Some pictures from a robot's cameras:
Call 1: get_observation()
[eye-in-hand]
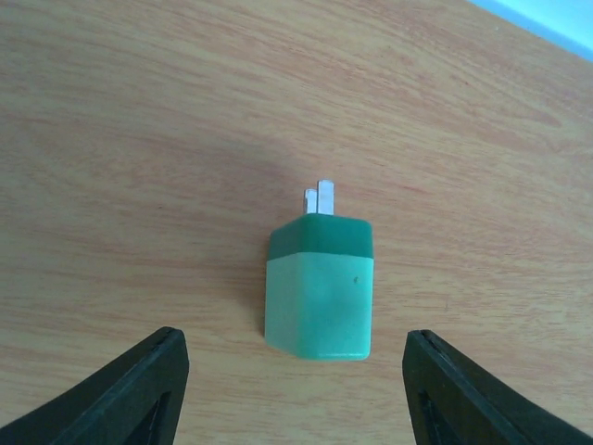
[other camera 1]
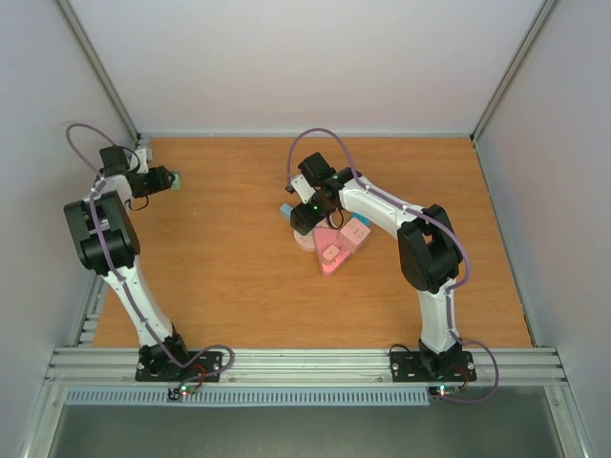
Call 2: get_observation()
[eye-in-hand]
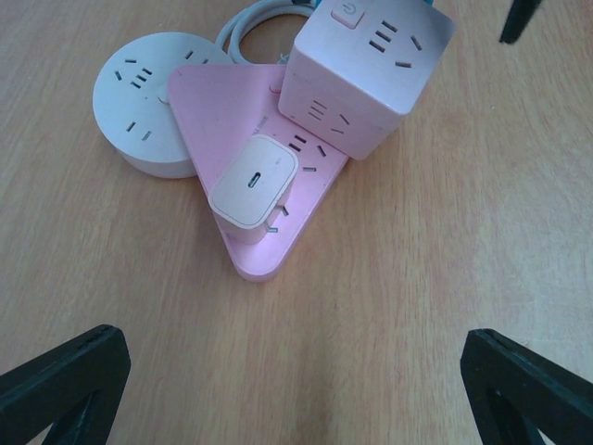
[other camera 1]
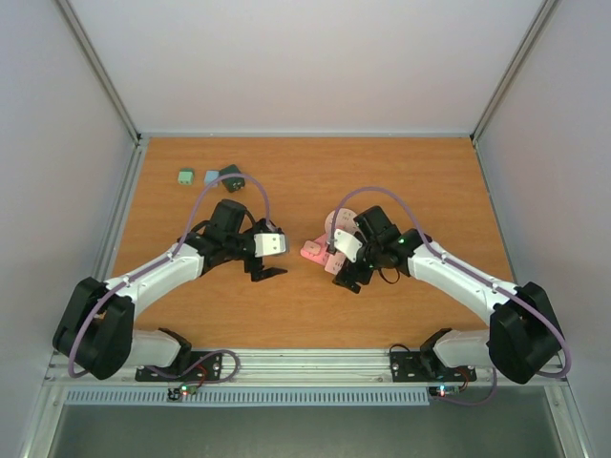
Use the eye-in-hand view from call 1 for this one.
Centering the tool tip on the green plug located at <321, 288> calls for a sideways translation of 0.007 meters right.
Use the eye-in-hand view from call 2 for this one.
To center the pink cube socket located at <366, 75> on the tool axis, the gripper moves 0.029 meters right and 0.060 meters up.
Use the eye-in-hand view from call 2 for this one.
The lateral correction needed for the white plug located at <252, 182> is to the left.
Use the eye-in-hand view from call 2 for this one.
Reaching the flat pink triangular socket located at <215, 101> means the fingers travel 0.049 meters left, 0.042 meters up and 0.148 meters forward.
